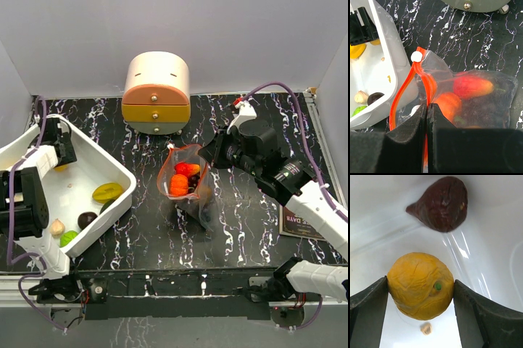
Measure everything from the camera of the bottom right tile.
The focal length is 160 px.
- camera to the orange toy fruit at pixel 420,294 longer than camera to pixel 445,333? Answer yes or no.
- No.
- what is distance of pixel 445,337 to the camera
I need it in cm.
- 20.0 centimetres.
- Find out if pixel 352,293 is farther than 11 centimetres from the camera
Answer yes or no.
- Yes.
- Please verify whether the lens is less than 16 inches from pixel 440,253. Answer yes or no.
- Yes.
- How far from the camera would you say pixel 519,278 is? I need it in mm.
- 190 millimetres.
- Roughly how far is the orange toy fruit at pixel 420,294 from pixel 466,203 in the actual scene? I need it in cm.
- 9.3 centimetres.
